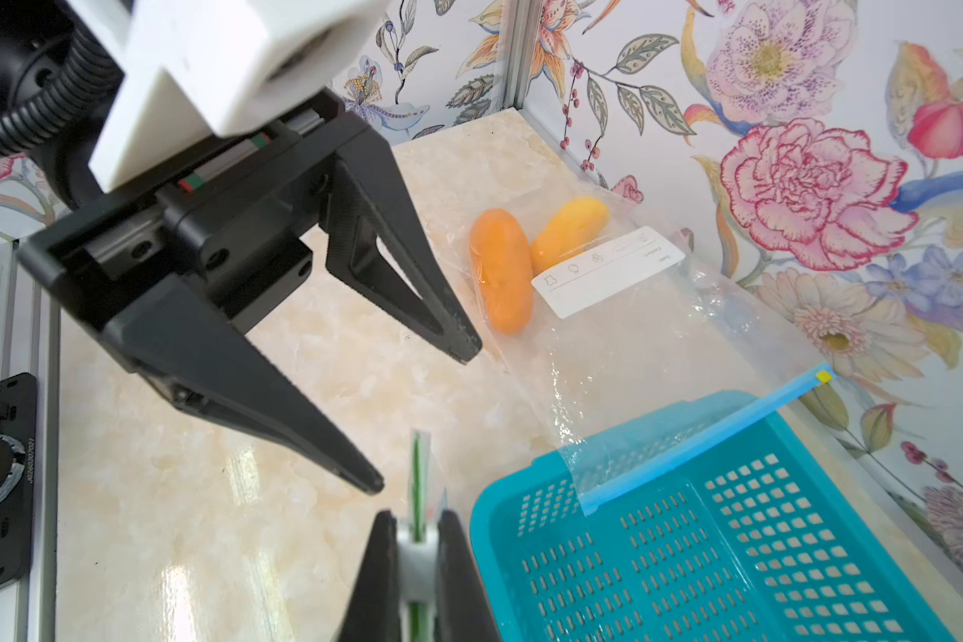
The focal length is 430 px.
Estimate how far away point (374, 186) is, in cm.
14.1
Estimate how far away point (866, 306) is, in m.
0.380
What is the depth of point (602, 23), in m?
0.539
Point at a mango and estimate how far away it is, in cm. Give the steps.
Position in the image: (499, 245)
Endpoints: (474, 275), (531, 268)
Size in the image = sqrt((531 - 474)**2 + (275 - 268)**2) = 57 px
Actual size ~ 6.1 cm
Depth = focal length * actual size / size in the image = 430 * 6.1 / 57 = 46.0 cm
